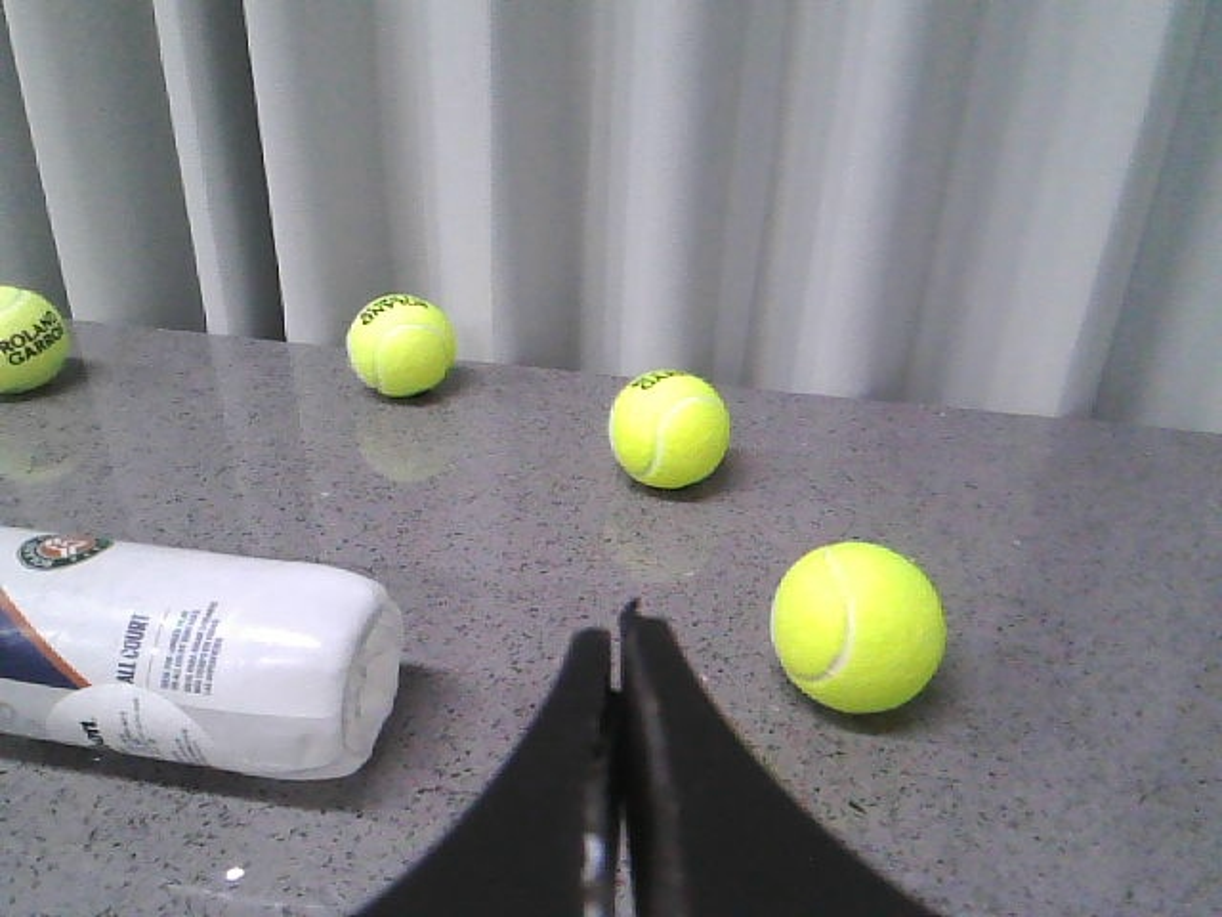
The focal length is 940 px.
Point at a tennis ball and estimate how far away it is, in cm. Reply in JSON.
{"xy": [860, 625], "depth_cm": 35.0}
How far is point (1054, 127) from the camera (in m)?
0.581
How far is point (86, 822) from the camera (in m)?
0.323
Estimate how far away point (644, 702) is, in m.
0.092
